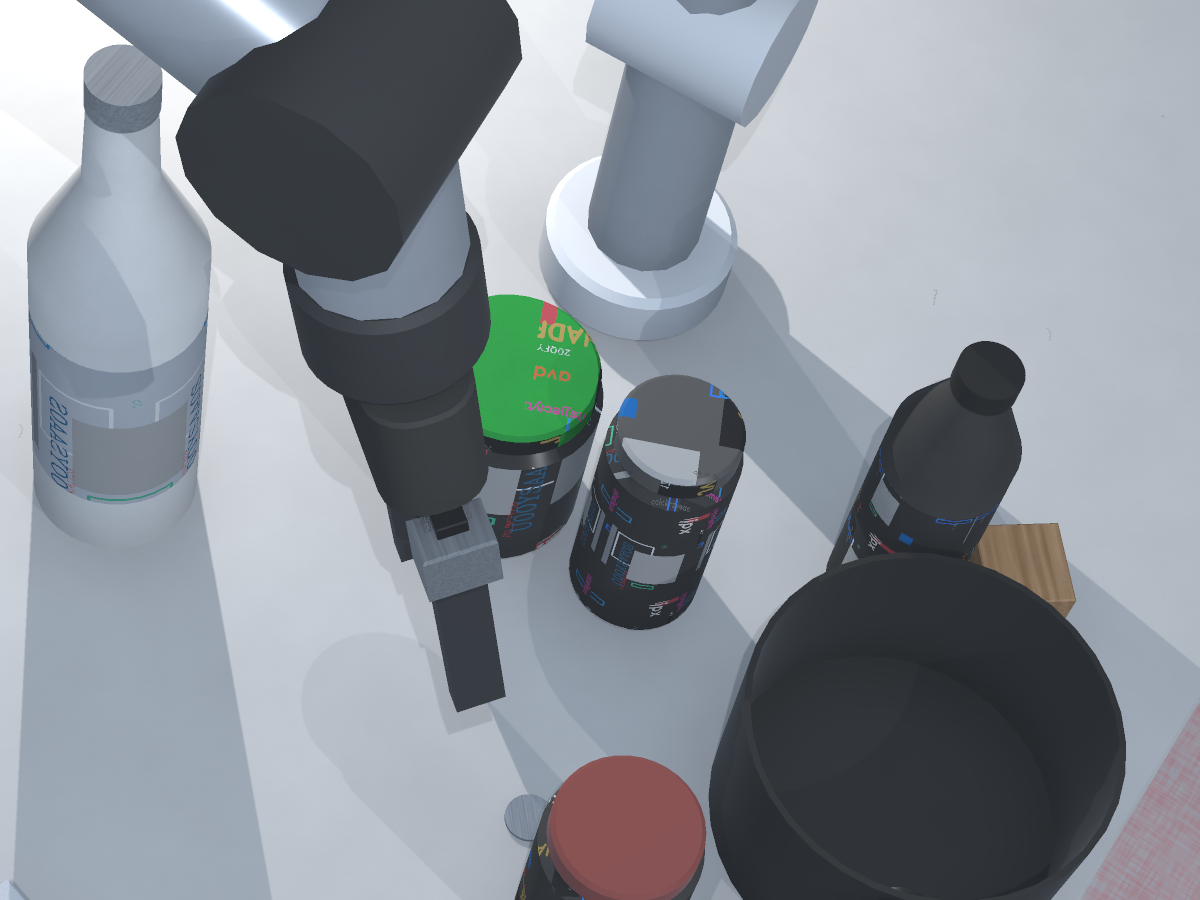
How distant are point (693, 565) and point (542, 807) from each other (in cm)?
12.9

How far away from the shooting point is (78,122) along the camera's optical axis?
1.439 metres

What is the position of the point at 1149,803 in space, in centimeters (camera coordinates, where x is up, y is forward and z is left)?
(-27.2, 217.6, -42.3)

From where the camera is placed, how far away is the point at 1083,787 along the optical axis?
127.5 centimetres

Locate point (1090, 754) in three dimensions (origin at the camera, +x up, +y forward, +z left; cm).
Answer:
(-13.6, 126.8, -22.0)

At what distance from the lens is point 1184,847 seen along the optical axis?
216.1 cm

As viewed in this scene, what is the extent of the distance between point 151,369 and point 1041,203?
0.538m

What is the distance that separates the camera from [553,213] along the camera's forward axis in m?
1.413

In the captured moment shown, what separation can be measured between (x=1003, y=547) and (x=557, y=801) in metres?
0.288

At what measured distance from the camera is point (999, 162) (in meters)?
1.519

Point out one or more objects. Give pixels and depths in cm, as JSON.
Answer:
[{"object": "bottle", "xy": [117, 322], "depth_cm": 115.8}]

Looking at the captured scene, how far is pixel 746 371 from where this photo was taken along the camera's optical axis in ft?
4.667

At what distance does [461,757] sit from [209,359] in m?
0.241

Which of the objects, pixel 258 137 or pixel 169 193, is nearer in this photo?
pixel 258 137

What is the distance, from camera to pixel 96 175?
3.657 ft

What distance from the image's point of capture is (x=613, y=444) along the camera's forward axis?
1.244 meters

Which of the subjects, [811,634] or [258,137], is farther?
[811,634]

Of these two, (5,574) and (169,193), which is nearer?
(169,193)
